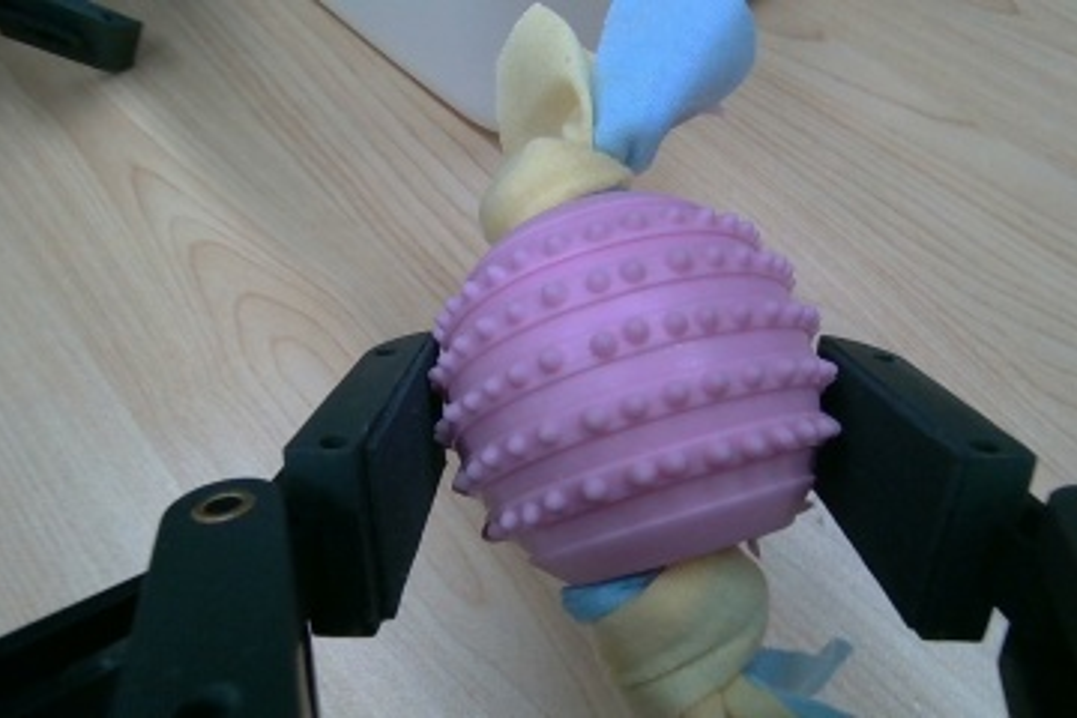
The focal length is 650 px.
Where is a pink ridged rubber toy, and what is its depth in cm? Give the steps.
Pixel: (632, 378)
Endpoints: (578, 203), (682, 559)
Apparent size = √((682 - 578)² + (559 - 203)²) = 371 px
True size ≈ 4.3 cm
Distance from the camera = focal length · true size / apparent size = 650 · 4.3 / 371 = 7.5 cm
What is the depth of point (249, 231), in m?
0.22
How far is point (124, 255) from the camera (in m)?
0.22
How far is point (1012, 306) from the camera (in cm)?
19.9
